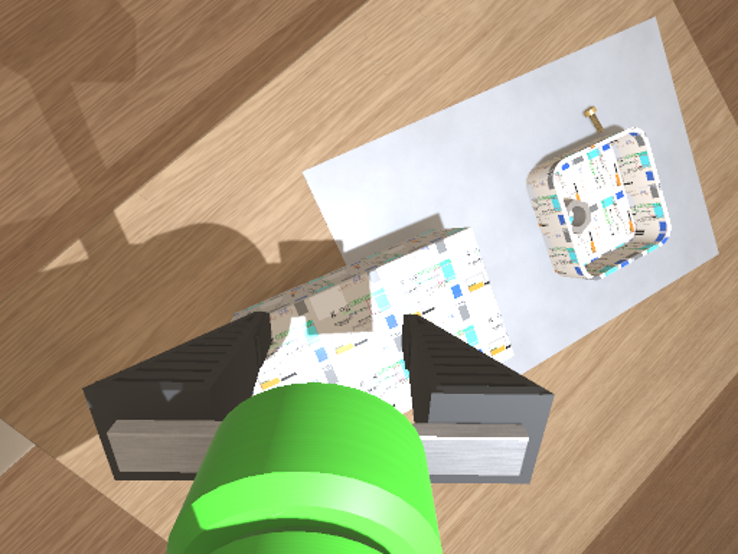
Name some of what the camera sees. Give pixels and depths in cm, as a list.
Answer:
- nut (578, 214): 40.7 cm
- box (371, 312): 28.8 cm
- tray (611, 199): 42.5 cm
- bolt (594, 119): 40.4 cm

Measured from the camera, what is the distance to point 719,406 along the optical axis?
1.381 m

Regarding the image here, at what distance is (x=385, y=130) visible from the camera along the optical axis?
1.180 ft

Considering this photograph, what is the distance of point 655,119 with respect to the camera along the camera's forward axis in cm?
43.2

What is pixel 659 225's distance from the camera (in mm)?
408

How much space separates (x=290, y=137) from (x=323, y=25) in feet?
2.510

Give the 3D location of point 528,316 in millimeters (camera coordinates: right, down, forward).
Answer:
(171, 43, 416)

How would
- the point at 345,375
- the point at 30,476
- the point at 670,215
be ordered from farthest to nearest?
1. the point at 30,476
2. the point at 670,215
3. the point at 345,375

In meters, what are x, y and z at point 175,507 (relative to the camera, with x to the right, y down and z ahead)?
(-0.172, 0.205, 0.345)

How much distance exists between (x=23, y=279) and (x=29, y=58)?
45.7 centimetres

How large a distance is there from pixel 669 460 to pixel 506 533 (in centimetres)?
131.8

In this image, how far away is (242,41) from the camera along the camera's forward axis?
89.2cm

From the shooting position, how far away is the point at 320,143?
0.346 meters

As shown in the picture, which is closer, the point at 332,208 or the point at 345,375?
the point at 345,375

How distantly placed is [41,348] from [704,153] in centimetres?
70.0

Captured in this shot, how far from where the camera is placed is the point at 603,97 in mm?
413

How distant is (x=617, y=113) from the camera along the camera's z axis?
41.9 cm

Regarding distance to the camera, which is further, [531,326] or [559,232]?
[531,326]
